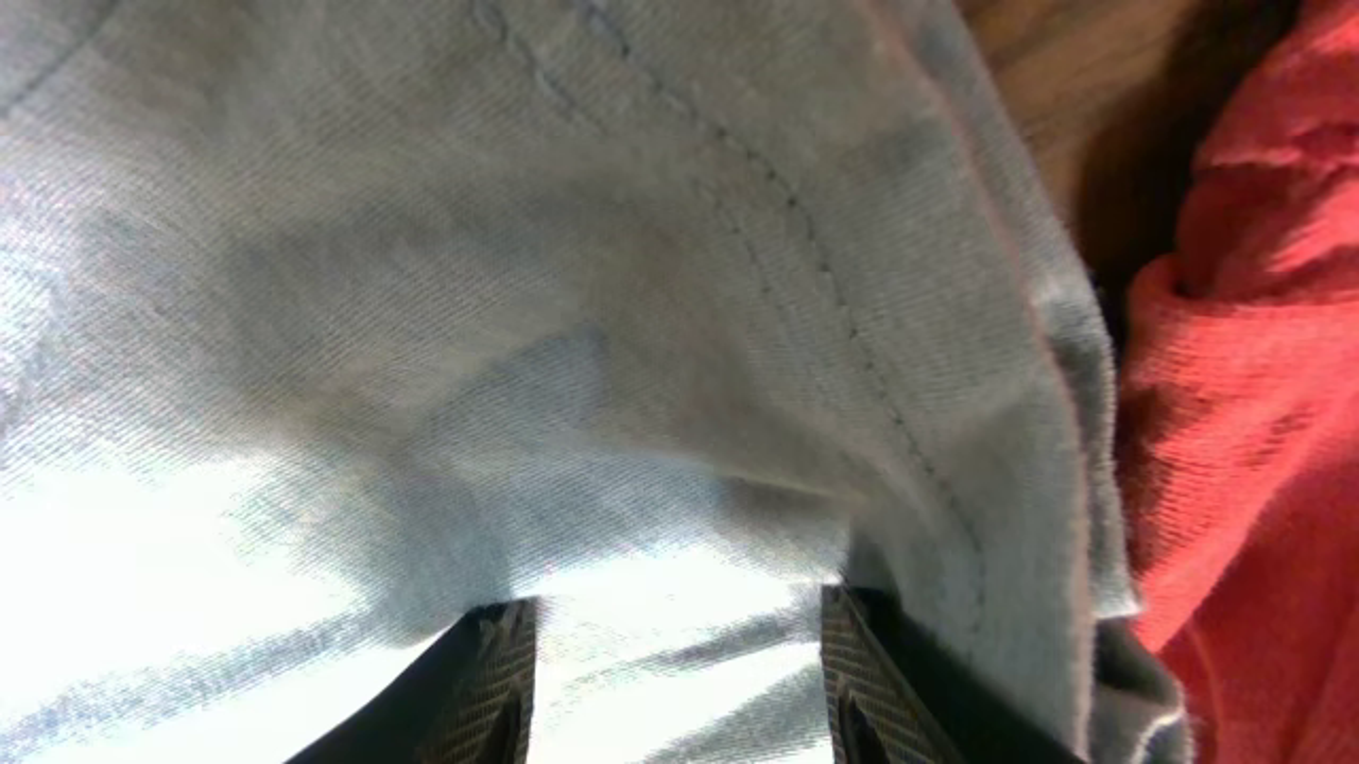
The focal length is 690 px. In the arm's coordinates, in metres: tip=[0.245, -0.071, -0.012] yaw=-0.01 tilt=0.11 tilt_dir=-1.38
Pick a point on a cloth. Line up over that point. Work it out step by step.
Cloth: pixel (427, 255)
Where the gripper would land: (671, 632)
Gap right in the image ≈ -0.024 m
Gap up in the image ≈ 0.055 m
Image right, in the arm's axes = (cos(yaw), sin(yaw)) = (cos(-0.01), sin(-0.01)) = (1.000, -0.010)
Image up, in the arm's axes = (-sin(yaw), cos(yaw)) = (0.010, 1.000)
Move = gap right × image right + gap up × image up = -0.024 × (1.000, -0.010) + 0.055 × (0.010, 1.000) = (-0.023, 0.055) m
Target = tip + move = (0.245, -0.071) + (-0.023, 0.055) = (0.222, -0.016) m
Length of the move = √((-0.023)² + 0.055²) = 0.060 m
Lined up before moving (within 0.02 m)? 0.060 ≥ 0.02, so no
